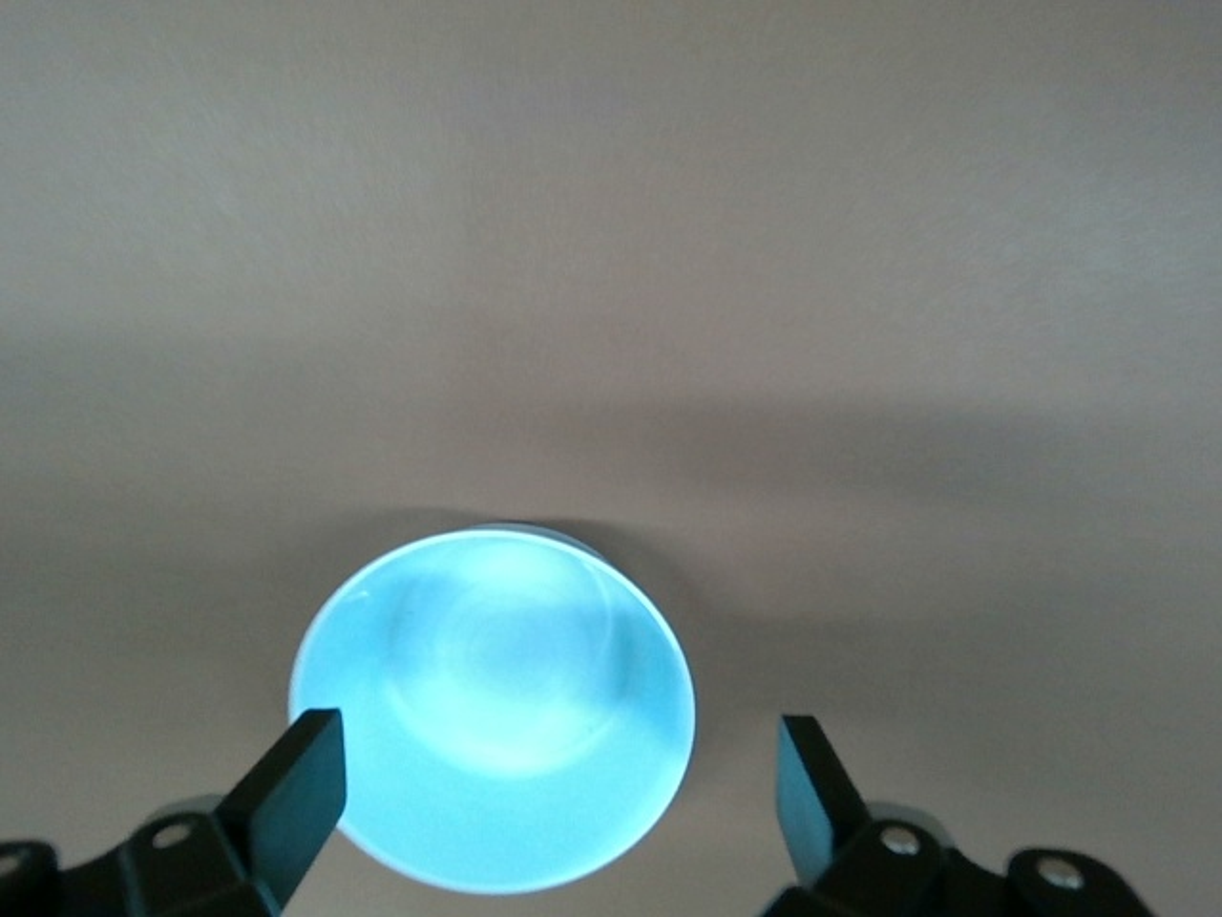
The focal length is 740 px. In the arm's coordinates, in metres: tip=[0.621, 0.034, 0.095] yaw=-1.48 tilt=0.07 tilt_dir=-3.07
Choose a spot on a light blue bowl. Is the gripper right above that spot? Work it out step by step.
Light blue bowl: pixel (506, 679)
Spot straight below the gripper: (581, 585)
Error right in the picture ≈ -0.028 m
Error up in the picture ≈ -0.035 m
Picture right, in the arm's axes = (cos(yaw), sin(yaw)) = (cos(-1.48), sin(-1.48)) = (0.091, -0.996)
Picture up, in the arm's axes = (-sin(yaw), cos(yaw)) = (0.996, 0.091)
Move = error right × picture right + error up × picture up = -0.028 × (0.091, -0.996) + (-0.035) × (0.996, 0.091) = (-0.037, 0.025) m
Goal = tip + move = (0.621, 0.034) + (-0.037, 0.025) = (0.584, 0.059) m
Distance to move = √((-0.037)² + 0.025²) = 0.045 m
Lined up (within 0.02 m)? 0.045 ≥ 0.02, so no
